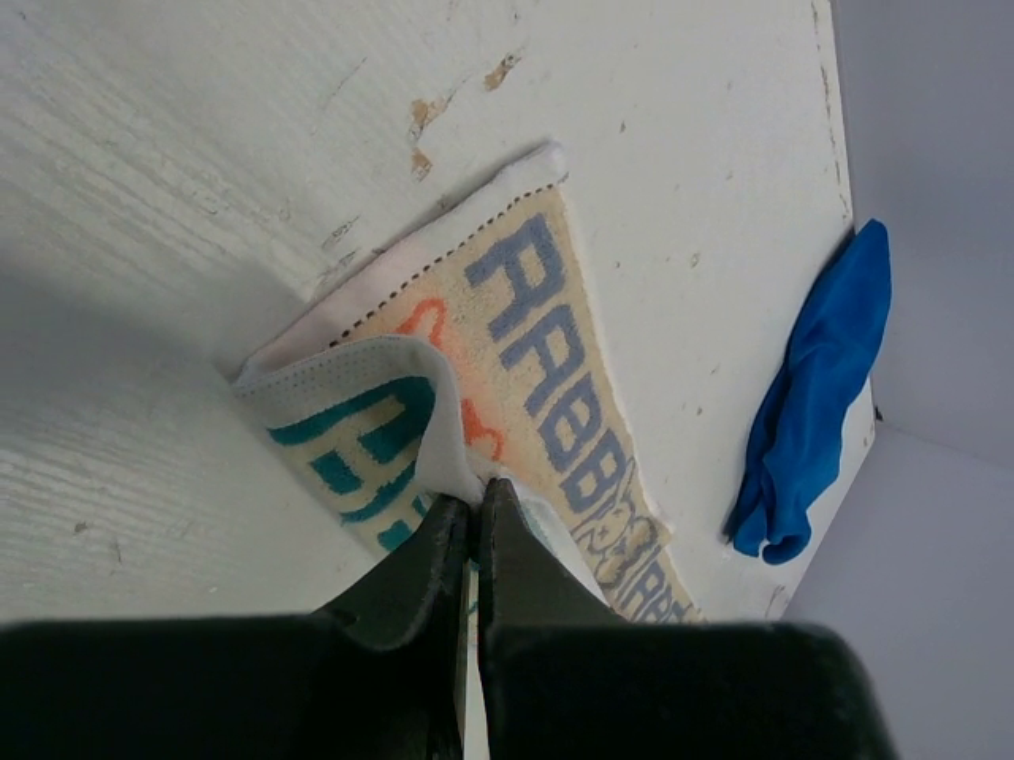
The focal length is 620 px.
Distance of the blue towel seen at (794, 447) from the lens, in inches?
17.8 inches
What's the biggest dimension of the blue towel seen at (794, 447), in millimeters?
260 millimeters
